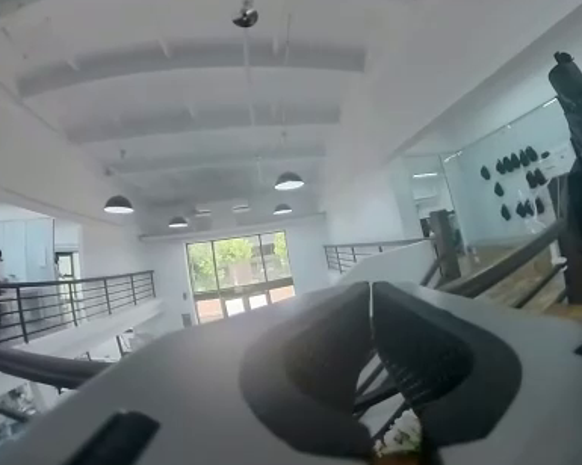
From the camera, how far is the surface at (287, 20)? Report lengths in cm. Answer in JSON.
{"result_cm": 182.6}
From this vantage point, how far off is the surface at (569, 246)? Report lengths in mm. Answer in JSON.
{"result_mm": 665}
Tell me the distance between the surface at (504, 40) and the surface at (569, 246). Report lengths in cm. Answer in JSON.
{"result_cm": 138.7}
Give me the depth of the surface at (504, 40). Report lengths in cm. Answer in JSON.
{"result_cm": 67.2}
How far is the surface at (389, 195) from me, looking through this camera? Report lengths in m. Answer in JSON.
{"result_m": 3.103}
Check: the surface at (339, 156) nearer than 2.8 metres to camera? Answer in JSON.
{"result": false}
